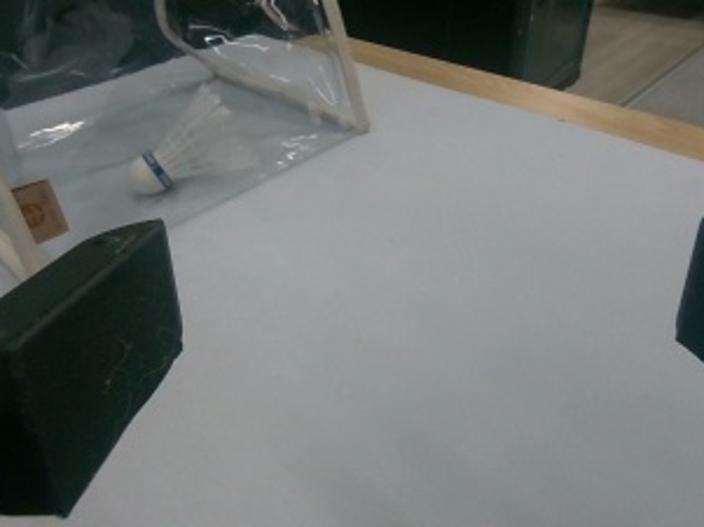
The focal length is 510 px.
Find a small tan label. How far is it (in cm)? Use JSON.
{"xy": [38, 209], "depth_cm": 25.7}
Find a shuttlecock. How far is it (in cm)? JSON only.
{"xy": [178, 151], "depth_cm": 34.6}
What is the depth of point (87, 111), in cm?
45.3
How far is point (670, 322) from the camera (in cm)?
24.2
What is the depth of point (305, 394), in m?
0.218
